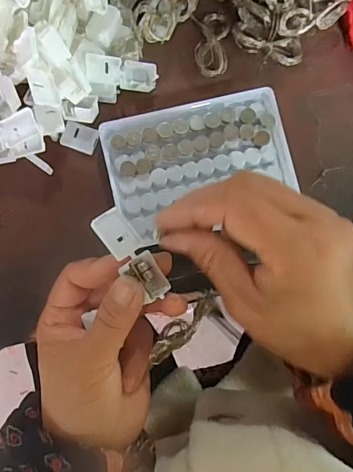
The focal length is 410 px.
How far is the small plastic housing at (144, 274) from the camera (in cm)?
23.0
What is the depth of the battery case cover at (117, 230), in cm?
23.2
